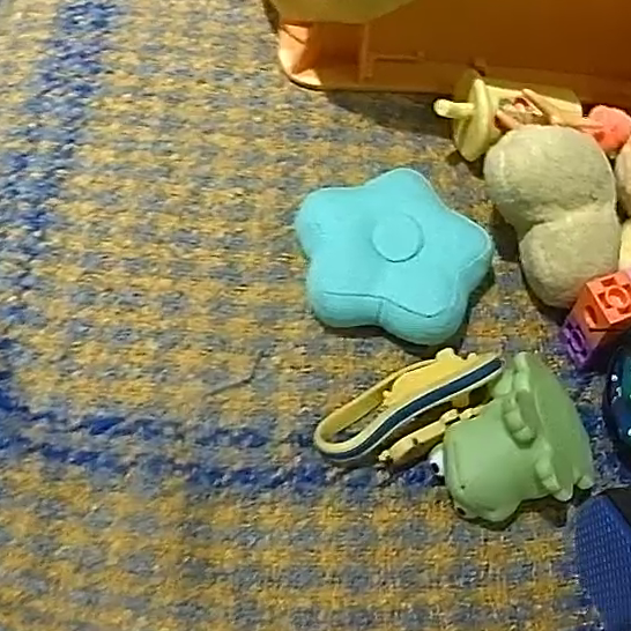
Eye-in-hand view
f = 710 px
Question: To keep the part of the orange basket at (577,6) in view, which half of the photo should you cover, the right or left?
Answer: Left.

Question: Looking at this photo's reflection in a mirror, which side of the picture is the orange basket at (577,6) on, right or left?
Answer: Left.

